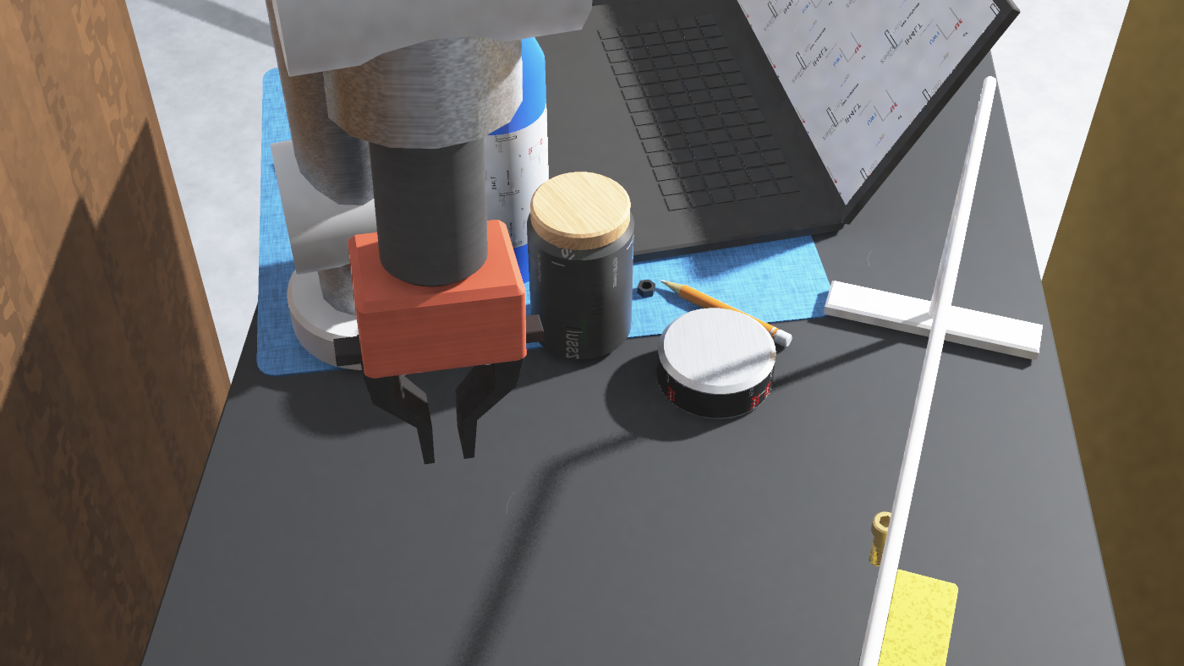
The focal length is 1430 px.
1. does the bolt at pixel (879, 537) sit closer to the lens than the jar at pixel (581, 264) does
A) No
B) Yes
B
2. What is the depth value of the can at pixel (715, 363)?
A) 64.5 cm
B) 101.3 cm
B
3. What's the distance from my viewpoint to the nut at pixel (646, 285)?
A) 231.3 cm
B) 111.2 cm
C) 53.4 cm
B
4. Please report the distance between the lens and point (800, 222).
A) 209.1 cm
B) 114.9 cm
B
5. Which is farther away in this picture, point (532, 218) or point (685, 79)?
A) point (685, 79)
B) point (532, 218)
A
